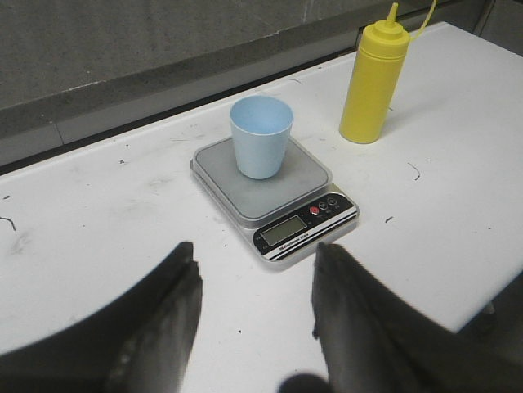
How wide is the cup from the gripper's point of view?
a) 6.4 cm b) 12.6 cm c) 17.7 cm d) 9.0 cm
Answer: a
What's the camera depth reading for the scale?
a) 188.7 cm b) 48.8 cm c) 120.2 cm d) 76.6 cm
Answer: b
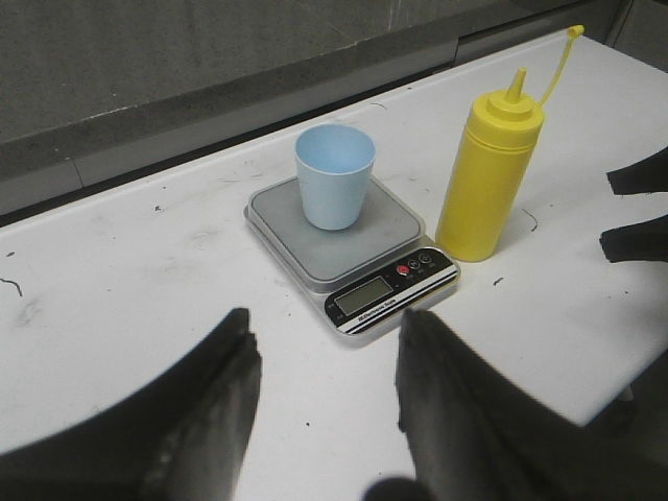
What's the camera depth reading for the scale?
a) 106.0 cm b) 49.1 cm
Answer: b
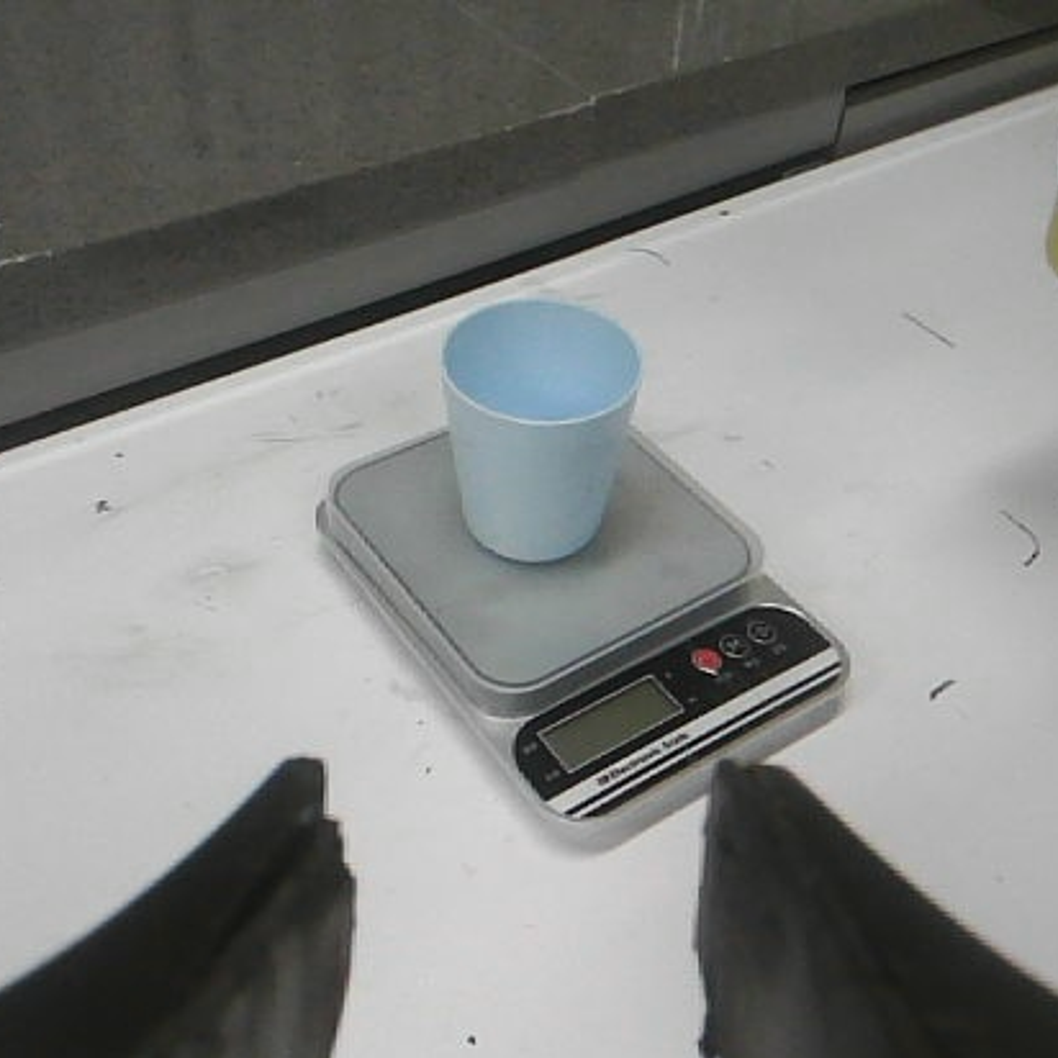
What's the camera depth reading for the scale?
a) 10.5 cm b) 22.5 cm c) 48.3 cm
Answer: c
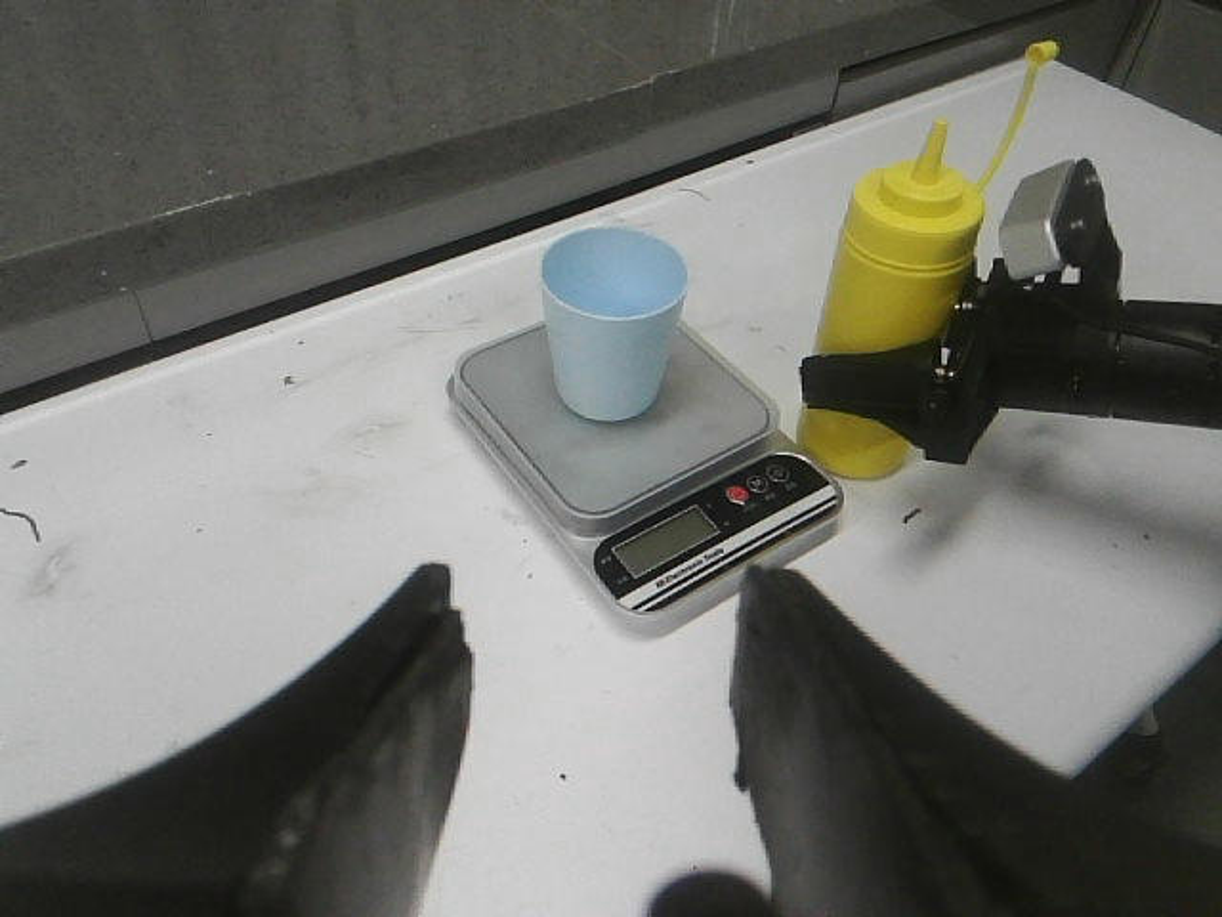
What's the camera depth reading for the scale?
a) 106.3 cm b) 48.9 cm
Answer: b
